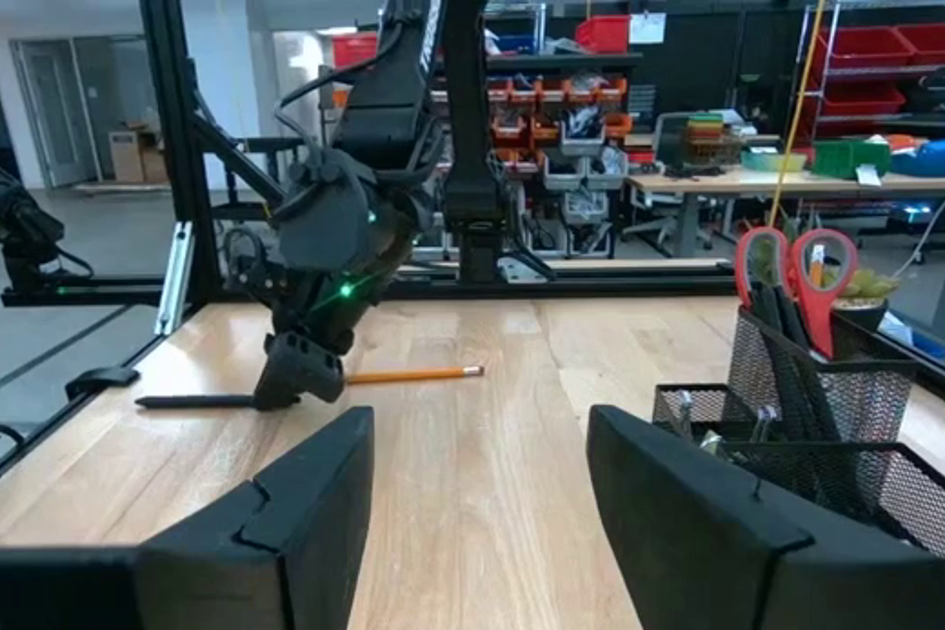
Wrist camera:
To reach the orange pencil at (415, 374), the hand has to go left.
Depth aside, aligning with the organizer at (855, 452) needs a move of 23.3 cm right and 12.4 cm down.
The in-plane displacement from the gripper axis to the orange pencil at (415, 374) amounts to 1.8 cm left and 17.5 cm down.
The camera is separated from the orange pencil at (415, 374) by 54.5 cm.
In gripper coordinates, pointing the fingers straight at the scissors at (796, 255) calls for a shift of 24.9 cm right and 3.8 cm down.
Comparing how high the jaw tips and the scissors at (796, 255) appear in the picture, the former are lower.
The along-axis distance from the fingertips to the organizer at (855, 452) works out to 18.6 cm.
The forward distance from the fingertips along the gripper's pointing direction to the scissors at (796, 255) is 30.1 cm.
